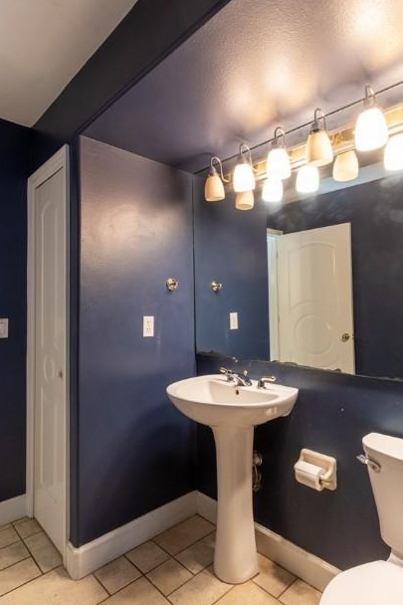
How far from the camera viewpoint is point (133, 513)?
1.86 metres

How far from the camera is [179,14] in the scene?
1.02 m

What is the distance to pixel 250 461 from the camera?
1643 mm

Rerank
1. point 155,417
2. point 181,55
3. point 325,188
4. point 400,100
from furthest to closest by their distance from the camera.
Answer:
point 155,417, point 325,188, point 400,100, point 181,55

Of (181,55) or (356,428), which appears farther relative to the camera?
(356,428)

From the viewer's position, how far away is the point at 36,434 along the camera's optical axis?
2.10 m

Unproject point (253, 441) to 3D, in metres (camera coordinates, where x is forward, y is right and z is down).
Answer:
(1.72, 0.26, 0.69)

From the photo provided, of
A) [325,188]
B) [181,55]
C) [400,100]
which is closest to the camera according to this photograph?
[181,55]

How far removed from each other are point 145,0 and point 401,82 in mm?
976

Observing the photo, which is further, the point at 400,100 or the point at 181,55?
the point at 400,100

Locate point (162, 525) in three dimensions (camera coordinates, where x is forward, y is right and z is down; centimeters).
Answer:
(197, -22, 126)

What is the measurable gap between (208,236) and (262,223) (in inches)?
15.1

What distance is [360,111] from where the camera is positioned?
1322mm

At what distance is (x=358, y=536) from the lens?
1423 mm

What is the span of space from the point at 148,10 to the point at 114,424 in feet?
5.84

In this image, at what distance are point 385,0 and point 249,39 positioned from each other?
375 mm

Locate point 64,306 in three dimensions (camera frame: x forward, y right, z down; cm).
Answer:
(176, -71, 2)

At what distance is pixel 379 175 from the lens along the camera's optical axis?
1448 millimetres

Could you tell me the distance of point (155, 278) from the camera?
6.36 ft

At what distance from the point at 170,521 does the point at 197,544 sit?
0.22 meters

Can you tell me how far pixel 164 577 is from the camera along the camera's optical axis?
164 cm

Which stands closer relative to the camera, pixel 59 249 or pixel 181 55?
pixel 181 55

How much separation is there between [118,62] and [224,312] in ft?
4.53
